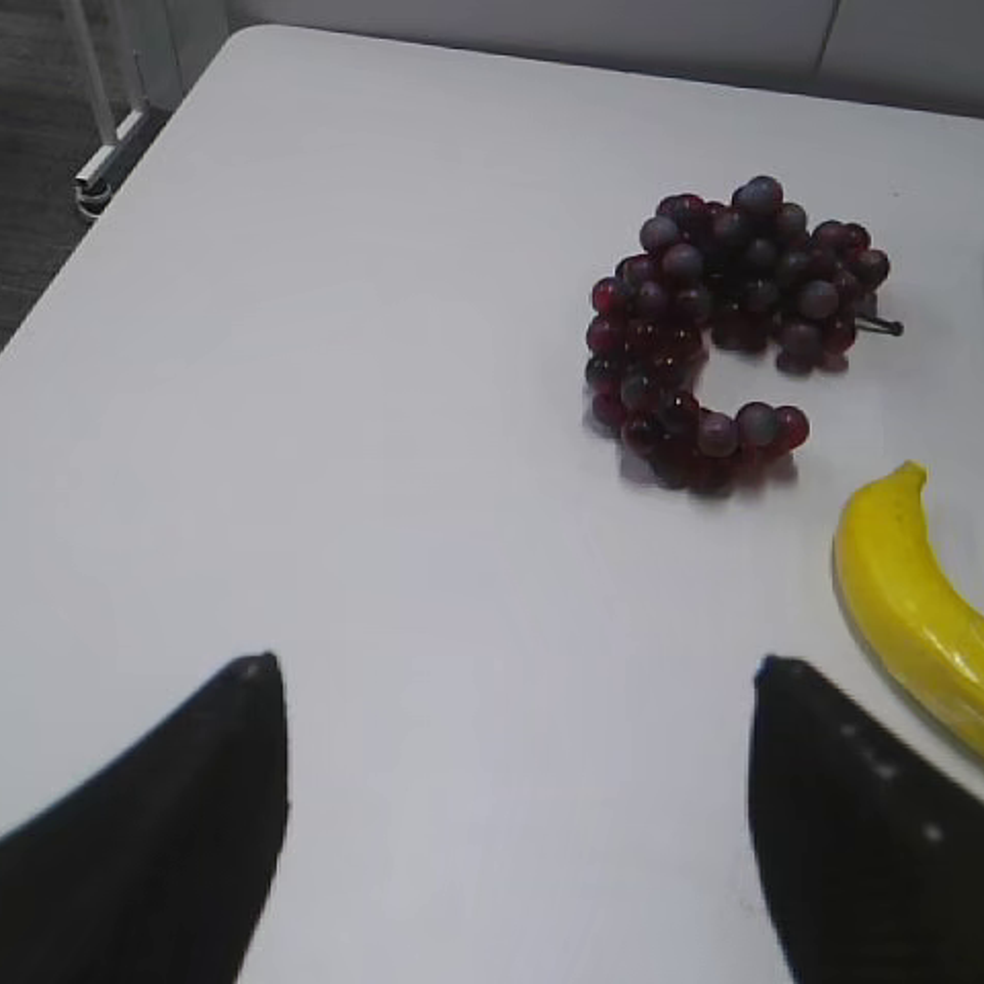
the grape at <661, 234> lateral side relative to the gripper: right
forward TCP travel left to the grape at <661, 234>: 15.3 inches
required vertical TCP shift to the grape at <661, 234>, wrist frame: up: 0.3 inches
